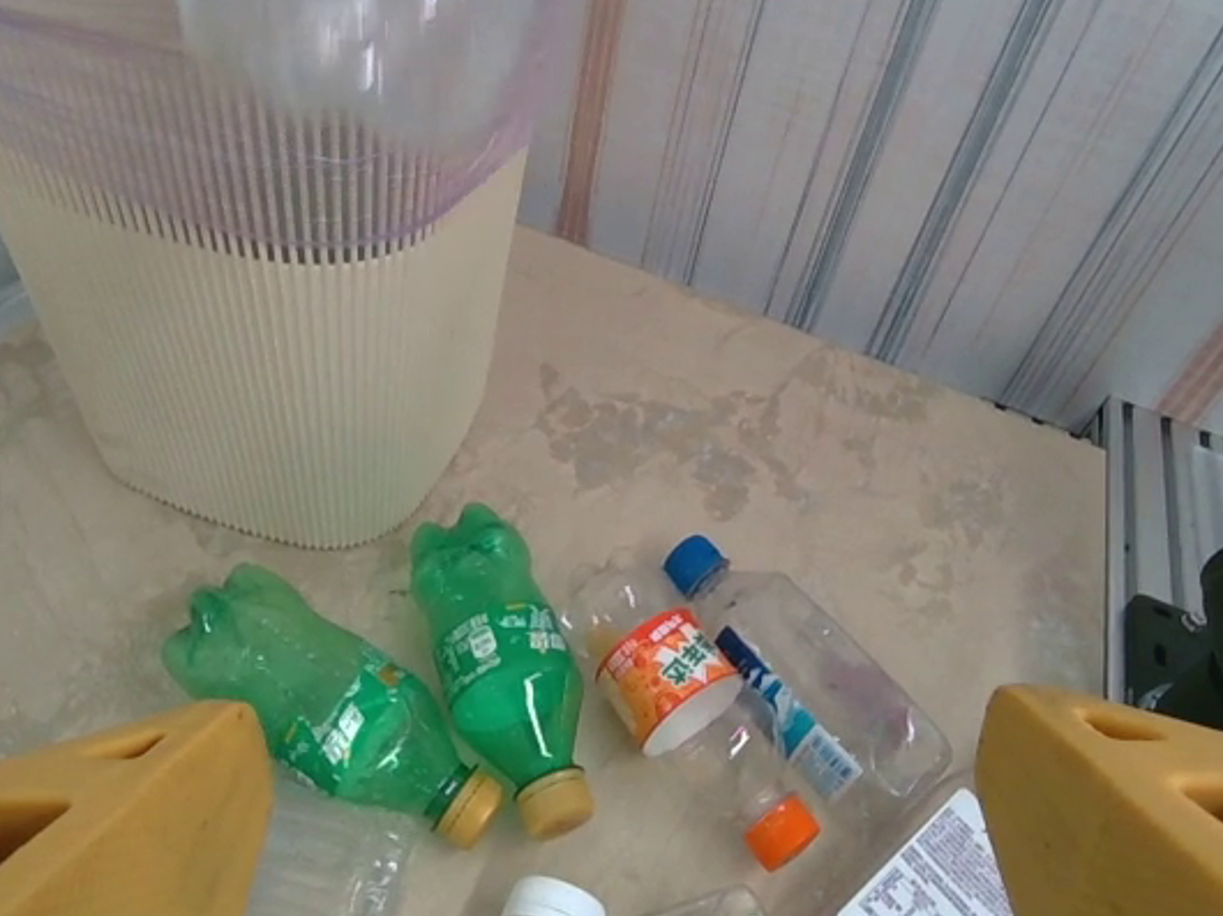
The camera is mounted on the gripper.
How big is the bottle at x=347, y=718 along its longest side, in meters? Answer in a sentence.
I'd put the bottle at x=347, y=718 at 0.162 m.

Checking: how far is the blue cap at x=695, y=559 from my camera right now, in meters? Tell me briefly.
0.479 m from the camera.

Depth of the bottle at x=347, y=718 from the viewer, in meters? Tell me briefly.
About 0.372 m.

